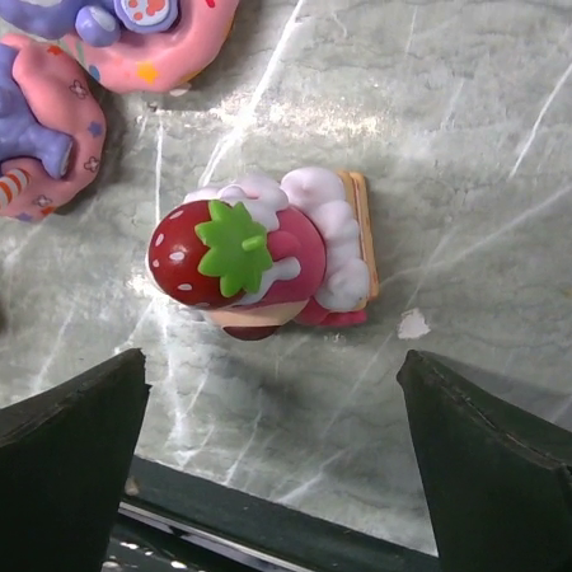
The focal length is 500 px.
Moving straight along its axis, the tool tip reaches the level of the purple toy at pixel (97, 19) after 0.058 metres.
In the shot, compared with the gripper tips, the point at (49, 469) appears lower.
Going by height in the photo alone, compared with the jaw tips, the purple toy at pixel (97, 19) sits higher.
